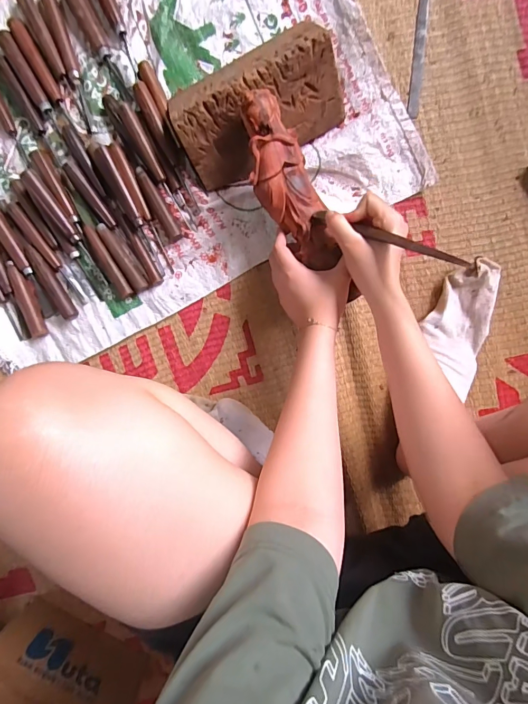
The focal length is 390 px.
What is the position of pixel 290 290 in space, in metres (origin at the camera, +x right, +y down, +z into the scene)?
(0.031, -0.073, 0.463)

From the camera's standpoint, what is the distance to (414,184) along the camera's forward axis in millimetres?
515

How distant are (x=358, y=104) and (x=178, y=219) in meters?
0.28

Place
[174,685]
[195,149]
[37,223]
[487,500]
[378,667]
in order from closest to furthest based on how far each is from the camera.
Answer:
[174,685]
[378,667]
[487,500]
[195,149]
[37,223]

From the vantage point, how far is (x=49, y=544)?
0.25 m

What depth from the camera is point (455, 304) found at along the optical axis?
52.5 cm

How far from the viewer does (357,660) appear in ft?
0.81

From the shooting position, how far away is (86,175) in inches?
21.35

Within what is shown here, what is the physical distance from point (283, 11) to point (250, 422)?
1.785 feet

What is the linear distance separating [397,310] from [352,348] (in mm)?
170

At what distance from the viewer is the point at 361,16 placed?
47.8cm

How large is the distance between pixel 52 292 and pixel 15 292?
0.06m

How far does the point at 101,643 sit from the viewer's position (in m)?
0.62

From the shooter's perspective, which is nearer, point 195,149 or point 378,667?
point 378,667

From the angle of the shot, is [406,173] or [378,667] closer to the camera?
[378,667]

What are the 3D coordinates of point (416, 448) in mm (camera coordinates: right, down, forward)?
(135, 86, 344)

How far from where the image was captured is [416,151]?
19.80 inches

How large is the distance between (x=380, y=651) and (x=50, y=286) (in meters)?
0.58

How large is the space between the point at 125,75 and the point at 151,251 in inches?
9.13

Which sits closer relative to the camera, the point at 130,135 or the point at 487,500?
the point at 487,500

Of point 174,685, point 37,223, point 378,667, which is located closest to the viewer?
point 174,685

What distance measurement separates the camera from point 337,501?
32.7 cm

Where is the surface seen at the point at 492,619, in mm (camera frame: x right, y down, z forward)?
(140, 164, 238)
